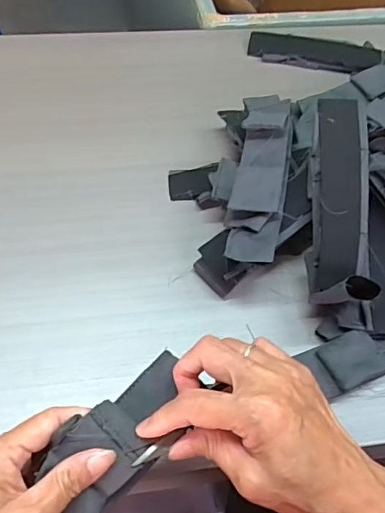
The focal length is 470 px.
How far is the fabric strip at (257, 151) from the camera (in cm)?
47.2
